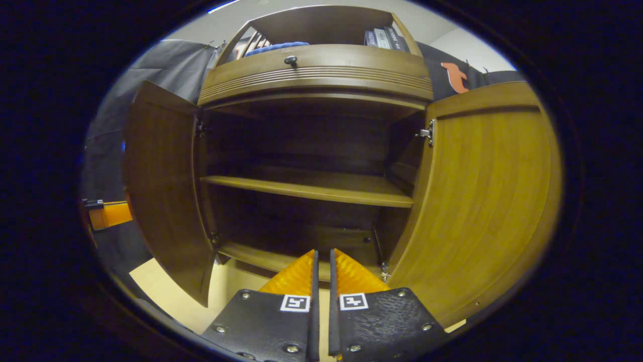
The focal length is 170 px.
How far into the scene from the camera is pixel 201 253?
299 mm

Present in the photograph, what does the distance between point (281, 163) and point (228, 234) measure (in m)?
0.372

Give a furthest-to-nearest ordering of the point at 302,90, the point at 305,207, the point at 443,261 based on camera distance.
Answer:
the point at 305,207 > the point at 302,90 > the point at 443,261

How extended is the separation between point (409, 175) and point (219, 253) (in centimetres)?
64.8

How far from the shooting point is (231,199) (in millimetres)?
501

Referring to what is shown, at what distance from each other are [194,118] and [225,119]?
131 millimetres

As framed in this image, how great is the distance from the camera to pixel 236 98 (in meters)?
0.272

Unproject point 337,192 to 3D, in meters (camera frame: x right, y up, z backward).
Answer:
(0.031, -0.016, -0.322)

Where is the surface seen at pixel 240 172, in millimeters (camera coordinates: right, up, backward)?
(-241, 42, -429)

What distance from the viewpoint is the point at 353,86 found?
0.230 metres

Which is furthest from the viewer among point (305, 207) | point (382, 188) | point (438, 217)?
point (305, 207)

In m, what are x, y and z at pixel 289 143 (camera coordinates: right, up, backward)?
(-0.127, 0.184, -0.594)

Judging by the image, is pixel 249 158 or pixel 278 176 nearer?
pixel 278 176

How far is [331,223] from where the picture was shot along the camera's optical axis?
2.324 ft

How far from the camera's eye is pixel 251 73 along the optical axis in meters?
0.244

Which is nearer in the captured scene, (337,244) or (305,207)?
(337,244)

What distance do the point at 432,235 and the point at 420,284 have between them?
10.6 cm

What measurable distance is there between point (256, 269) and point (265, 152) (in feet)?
1.733

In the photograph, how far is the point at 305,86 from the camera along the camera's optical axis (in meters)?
0.244

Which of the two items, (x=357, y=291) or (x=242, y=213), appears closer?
(x=357, y=291)

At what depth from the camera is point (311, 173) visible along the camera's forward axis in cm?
50.2

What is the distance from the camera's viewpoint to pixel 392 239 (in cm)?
40.1

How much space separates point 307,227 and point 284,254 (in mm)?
219
